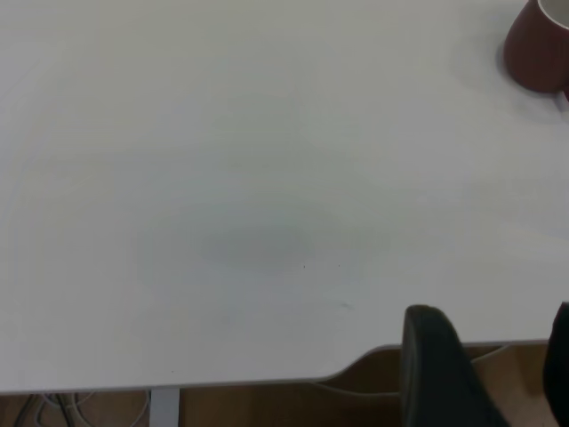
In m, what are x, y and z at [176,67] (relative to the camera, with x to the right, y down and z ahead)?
(-0.122, -0.164, 0.585)

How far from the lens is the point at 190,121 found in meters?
0.558

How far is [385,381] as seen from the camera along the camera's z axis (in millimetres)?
1259

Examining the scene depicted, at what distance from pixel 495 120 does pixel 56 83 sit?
0.458 m

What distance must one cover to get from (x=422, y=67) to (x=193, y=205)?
0.292 meters

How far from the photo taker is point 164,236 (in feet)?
1.660

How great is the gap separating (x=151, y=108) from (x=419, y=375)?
517 millimetres

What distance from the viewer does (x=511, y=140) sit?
1.843 ft

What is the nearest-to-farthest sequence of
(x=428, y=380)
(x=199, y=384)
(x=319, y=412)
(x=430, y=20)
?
(x=428, y=380) < (x=199, y=384) < (x=430, y=20) < (x=319, y=412)

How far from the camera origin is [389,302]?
1.600ft

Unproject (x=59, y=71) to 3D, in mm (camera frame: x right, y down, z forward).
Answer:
(-243, -156, 577)

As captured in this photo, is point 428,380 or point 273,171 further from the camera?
point 273,171

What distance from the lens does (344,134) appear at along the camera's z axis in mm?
558

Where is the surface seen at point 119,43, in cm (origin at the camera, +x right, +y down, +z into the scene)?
(-18.5, -19.2, 59.5)

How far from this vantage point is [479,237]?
1.694 ft

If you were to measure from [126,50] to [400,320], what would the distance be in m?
0.401

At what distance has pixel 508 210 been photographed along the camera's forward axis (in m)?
0.529

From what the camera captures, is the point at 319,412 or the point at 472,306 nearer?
the point at 472,306

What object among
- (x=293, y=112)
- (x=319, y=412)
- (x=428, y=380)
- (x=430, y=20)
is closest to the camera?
(x=428, y=380)

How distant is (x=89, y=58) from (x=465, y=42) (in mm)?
411

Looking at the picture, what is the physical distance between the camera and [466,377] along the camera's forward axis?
93 mm

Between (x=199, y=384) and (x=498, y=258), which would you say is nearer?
(x=199, y=384)

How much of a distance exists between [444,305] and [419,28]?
12.60 inches
